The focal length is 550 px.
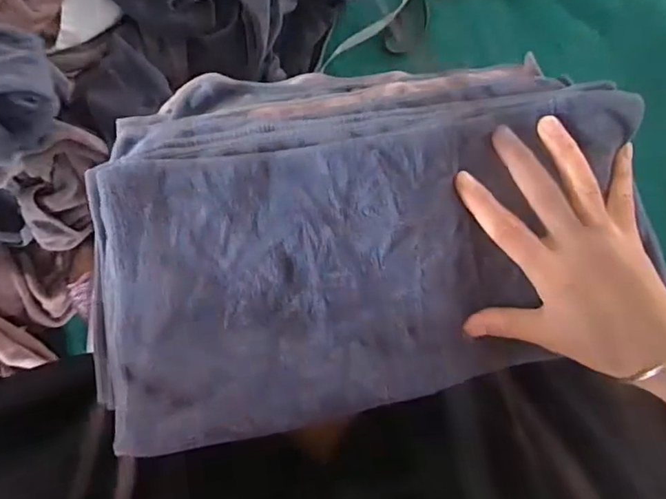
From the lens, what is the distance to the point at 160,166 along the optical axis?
12.26 inches

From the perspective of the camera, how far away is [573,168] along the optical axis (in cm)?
33.4

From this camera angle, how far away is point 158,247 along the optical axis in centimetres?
31.6

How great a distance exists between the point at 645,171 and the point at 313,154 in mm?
695

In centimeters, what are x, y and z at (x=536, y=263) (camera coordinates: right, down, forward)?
(12.3, 0.8, 33.6)

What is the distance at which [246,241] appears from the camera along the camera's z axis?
0.323 metres

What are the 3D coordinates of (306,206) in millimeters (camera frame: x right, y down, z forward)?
(-16, -26, 320)

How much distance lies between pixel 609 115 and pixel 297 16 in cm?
43.8

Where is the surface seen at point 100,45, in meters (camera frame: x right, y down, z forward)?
(-0.247, -0.218, 0.569)

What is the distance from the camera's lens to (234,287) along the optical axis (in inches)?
12.80

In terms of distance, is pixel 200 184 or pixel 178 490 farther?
pixel 178 490

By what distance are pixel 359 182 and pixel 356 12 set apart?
0.463 m

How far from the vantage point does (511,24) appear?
751mm

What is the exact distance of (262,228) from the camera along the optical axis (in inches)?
12.69

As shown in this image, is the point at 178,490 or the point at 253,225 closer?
the point at 253,225

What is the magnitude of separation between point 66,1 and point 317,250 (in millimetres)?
422

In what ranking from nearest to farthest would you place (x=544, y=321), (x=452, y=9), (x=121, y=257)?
(x=121, y=257)
(x=544, y=321)
(x=452, y=9)

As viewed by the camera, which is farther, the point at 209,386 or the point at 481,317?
the point at 481,317

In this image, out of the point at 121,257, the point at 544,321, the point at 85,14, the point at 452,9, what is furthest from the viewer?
the point at 452,9

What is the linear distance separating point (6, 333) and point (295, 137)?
0.494 metres

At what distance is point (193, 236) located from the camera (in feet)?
1.047

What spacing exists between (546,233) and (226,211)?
0.626 feet

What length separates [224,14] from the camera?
591 mm
